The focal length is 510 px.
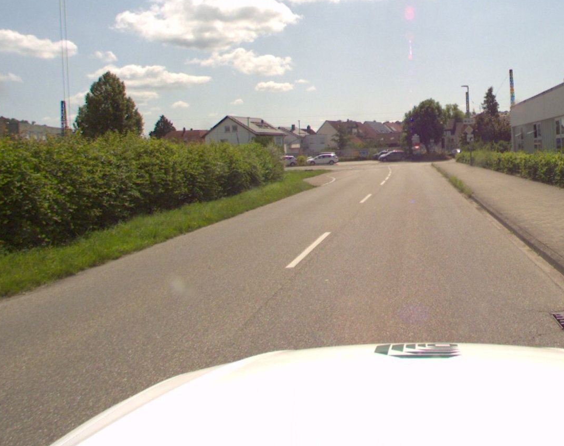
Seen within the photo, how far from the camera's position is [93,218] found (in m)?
13.1

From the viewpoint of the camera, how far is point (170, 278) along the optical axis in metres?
7.51

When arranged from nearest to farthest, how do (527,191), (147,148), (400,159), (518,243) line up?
1. (518,243)
2. (527,191)
3. (147,148)
4. (400,159)

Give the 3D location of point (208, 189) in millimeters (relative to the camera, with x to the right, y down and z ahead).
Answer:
(-2492, -1309, 20182)

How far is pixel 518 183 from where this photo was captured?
17.6 m

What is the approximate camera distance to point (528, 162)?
19169mm

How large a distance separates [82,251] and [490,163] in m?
26.1

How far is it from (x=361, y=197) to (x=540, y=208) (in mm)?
7959

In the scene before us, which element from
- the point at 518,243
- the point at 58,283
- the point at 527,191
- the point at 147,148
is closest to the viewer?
the point at 518,243

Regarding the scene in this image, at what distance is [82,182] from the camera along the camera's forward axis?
495 inches

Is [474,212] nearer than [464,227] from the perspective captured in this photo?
No

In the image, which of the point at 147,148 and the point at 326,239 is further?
the point at 147,148

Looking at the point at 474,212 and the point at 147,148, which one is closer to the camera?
the point at 474,212

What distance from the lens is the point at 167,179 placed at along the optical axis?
16.1 m

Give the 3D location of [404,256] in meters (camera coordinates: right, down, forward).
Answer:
(1.80, 0.49, 7.33)

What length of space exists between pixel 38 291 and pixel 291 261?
334 centimetres

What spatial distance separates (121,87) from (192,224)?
51140mm

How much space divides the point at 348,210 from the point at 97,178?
5.95m

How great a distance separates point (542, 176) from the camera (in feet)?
55.2

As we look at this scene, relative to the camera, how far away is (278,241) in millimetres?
9784

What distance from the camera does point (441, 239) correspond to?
8578mm

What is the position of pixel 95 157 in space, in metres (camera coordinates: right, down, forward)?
(-4.23, -1.64, 13.58)

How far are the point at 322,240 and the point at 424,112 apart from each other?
66.5m
